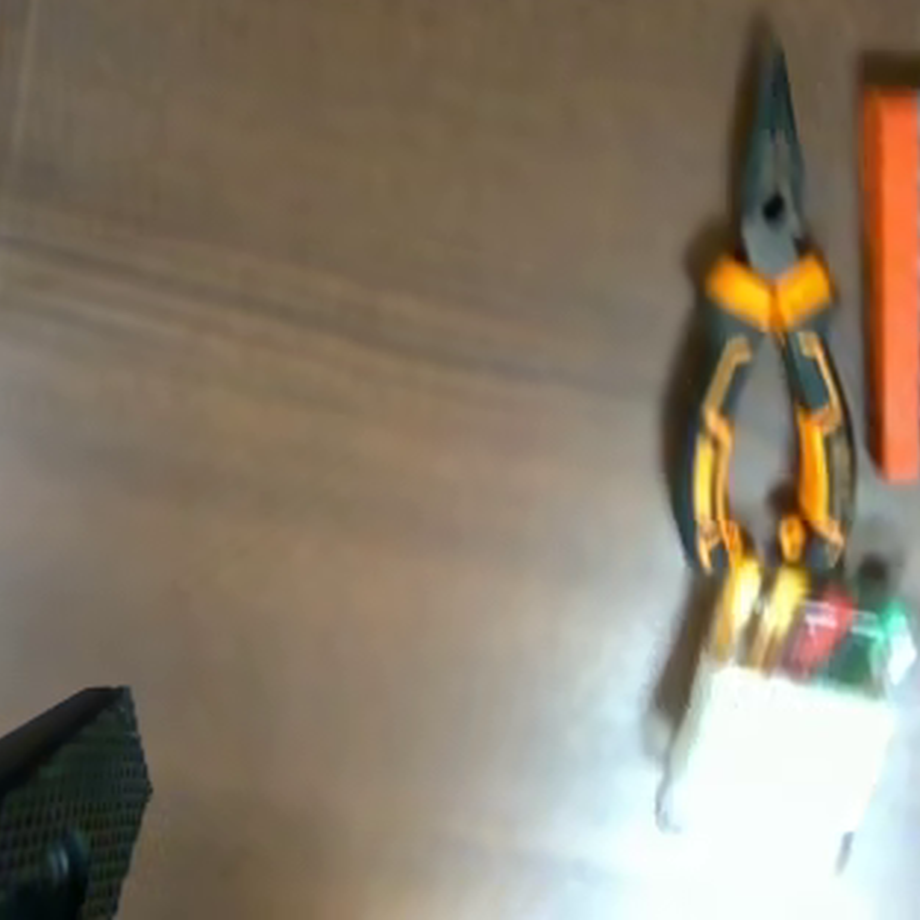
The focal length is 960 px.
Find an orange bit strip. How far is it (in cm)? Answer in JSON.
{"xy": [903, 274], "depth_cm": 28.3}
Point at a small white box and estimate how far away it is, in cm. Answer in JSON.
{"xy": [786, 745], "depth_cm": 32.7}
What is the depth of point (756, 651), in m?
0.327
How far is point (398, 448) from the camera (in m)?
0.324
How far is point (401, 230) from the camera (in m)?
0.300
